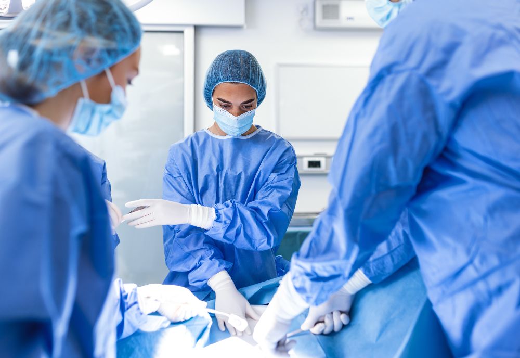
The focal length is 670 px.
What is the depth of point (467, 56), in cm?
129.7
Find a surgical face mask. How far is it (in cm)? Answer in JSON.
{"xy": [96, 111], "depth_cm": 139.1}
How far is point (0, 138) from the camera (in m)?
1.174
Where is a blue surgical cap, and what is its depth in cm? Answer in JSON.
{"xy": [234, 74], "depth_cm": 224.8}
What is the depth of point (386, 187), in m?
1.338
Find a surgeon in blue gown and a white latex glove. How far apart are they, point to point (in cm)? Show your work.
Surgeon in blue gown: pixel (225, 193), depth ≈ 223.7 cm
White latex glove: pixel (168, 214), depth ≈ 203.9 cm
Offset across the image ≈ 17.5 cm
Depth offset = 223.7 - 203.9 = 19.8 cm
Distance = sqrt(offset across the image^2 + depth offset^2) = sqrt(17.5^2 + 19.8^2) = 26.4 cm
